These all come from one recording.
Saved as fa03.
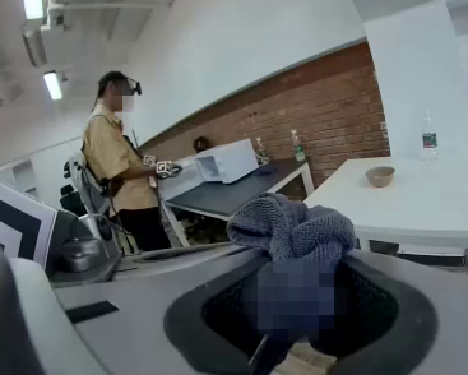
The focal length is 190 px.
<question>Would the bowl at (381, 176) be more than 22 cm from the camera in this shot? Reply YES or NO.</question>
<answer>YES</answer>
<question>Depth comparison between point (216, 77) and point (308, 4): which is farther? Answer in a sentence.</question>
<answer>From the camera's viewpoint, the farther of point (216, 77) and point (308, 4) is point (216, 77).</answer>
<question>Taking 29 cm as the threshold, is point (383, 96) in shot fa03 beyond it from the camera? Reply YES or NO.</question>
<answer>YES</answer>
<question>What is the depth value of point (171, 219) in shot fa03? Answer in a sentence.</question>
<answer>The distance between the lens and point (171, 219) in shot fa03 is 198.4 cm.</answer>
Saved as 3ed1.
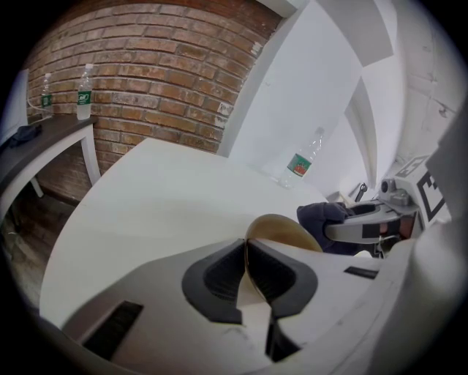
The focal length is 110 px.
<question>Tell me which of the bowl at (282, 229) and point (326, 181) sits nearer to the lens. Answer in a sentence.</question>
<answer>Of the two, the bowl at (282, 229) and point (326, 181), the one nearest the camera is the bowl at (282, 229).</answer>
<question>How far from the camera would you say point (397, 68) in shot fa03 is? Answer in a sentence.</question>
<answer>The distance between the lens and point (397, 68) in shot fa03 is 53.4 cm.</answer>
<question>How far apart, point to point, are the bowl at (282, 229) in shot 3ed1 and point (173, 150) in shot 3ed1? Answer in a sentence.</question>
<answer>The distance separating the bowl at (282, 229) in shot 3ed1 and point (173, 150) in shot 3ed1 is roughly 29.2 cm.</answer>
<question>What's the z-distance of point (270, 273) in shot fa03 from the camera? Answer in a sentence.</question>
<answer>Along the camera's viewing axis, point (270, 273) in shot fa03 is 9.2 cm out.</answer>
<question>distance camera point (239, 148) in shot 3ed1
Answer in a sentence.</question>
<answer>The distance from the camera to point (239, 148) in shot 3ed1 is 34.8 cm.</answer>
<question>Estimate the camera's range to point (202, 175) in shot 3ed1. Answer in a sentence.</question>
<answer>The estimated depth of point (202, 175) in shot 3ed1 from the camera is 22.8 cm.</answer>
